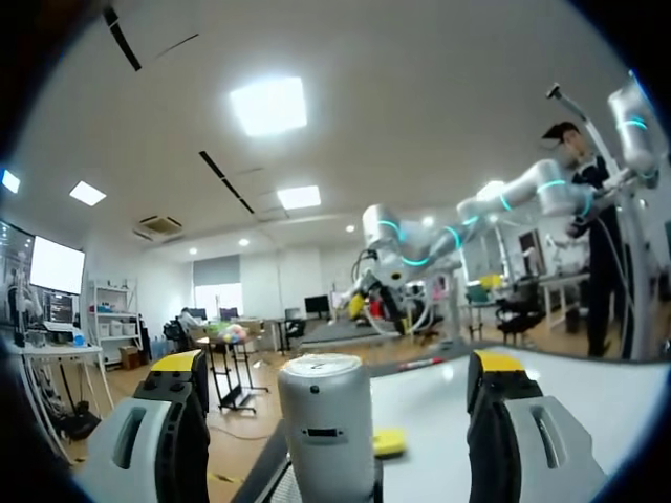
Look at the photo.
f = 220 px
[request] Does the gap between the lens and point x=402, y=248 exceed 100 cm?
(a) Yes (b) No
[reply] b
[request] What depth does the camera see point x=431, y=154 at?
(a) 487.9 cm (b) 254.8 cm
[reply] b
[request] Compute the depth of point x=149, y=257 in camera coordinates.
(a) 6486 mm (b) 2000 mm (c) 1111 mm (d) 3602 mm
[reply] d
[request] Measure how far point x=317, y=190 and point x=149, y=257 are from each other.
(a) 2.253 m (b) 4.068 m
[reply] b
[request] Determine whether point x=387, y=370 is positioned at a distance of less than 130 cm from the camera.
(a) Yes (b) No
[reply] a
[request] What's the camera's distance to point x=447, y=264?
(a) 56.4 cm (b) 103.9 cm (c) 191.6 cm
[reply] c
